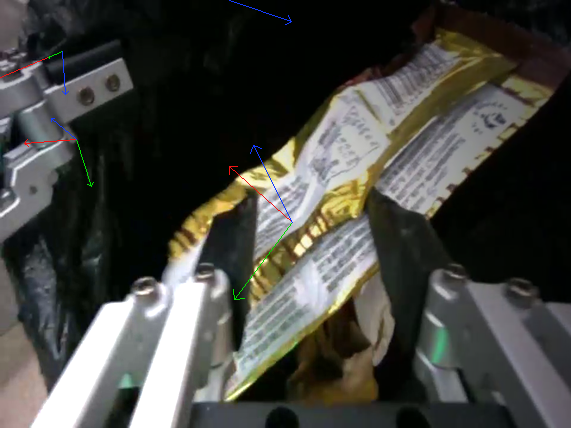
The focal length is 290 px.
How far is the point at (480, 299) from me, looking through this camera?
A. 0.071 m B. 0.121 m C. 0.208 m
A

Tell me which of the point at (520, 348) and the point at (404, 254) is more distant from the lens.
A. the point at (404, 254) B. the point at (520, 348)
A

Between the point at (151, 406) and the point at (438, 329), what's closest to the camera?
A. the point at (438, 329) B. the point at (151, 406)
B

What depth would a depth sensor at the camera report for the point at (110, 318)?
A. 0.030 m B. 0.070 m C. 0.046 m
B

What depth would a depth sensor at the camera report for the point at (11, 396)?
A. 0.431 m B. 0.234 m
A

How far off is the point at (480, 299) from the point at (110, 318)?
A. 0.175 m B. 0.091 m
B

